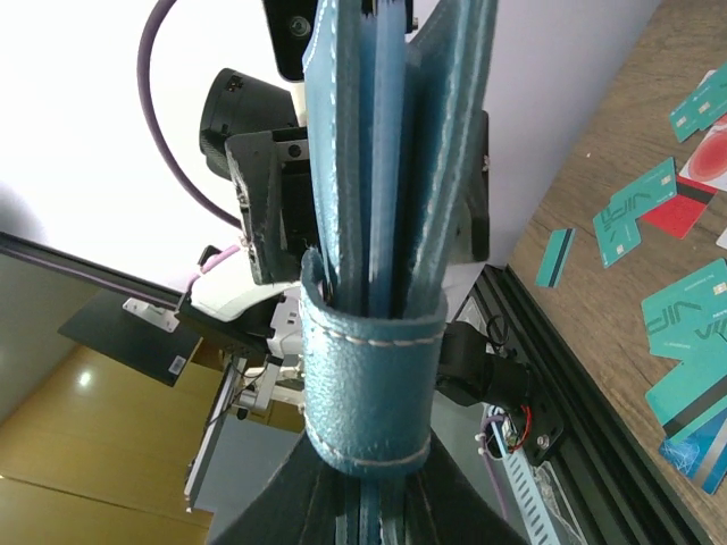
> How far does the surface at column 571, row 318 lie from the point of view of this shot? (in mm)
That's 542 millimetres.
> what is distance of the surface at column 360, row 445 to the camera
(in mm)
About 60 millimetres.
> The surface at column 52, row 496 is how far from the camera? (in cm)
That's 309.5 centimetres.
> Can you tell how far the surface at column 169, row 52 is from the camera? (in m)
Around 0.626 metres.
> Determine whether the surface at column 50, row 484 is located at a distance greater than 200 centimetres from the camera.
yes
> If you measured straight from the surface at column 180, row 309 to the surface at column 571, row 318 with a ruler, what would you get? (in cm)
It's about 46.2 centimetres.
